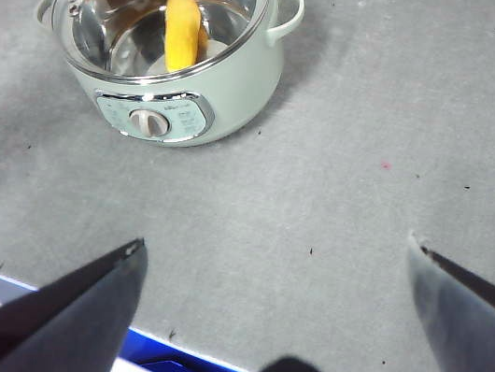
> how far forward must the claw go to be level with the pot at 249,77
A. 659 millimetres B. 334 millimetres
B
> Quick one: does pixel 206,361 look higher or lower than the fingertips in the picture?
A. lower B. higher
A
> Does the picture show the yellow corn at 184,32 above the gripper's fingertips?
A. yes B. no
A
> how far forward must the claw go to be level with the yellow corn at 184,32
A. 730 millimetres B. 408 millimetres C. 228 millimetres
B
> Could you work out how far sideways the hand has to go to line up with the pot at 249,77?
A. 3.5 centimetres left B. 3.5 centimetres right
A
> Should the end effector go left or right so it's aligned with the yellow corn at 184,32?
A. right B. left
B
